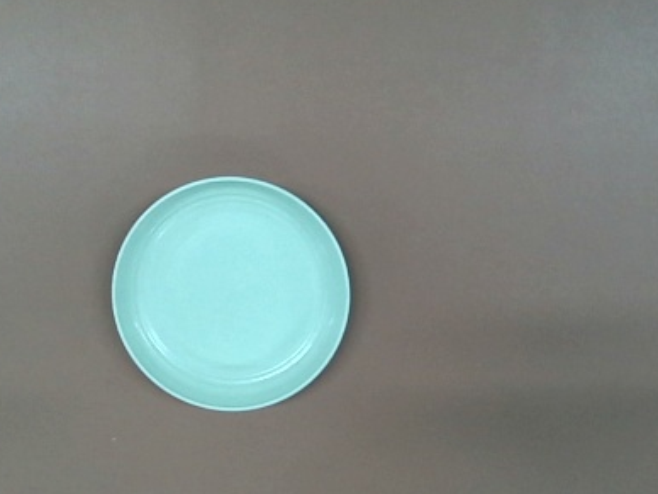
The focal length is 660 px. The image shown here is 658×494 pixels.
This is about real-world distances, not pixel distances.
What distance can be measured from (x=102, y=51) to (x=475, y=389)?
43.2cm

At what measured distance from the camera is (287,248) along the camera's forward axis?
560 mm

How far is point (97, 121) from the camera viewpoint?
54.3 cm

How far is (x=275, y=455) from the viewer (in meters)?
0.587

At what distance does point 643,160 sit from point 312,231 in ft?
0.932

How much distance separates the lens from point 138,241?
54.1 centimetres

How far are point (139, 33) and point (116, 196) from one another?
13.6 cm

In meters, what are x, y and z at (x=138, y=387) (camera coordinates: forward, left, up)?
(0.573, 0.171, -0.127)

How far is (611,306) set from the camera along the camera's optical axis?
0.588m

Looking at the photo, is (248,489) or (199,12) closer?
(199,12)

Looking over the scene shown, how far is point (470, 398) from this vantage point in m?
0.590

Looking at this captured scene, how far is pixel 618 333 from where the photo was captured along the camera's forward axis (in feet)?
1.939

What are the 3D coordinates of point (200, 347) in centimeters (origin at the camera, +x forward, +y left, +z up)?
(56.6, 11.3, -8.8)

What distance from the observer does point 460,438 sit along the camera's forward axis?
1.951ft

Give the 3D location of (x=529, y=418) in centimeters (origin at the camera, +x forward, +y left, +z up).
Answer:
(59.6, -17.9, -15.4)

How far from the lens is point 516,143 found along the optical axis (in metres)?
0.566

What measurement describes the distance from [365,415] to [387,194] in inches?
7.75

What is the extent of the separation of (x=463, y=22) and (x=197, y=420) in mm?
408

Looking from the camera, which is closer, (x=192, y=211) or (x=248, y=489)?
(x=192, y=211)

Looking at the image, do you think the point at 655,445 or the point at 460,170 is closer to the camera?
the point at 460,170

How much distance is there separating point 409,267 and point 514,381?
140 mm
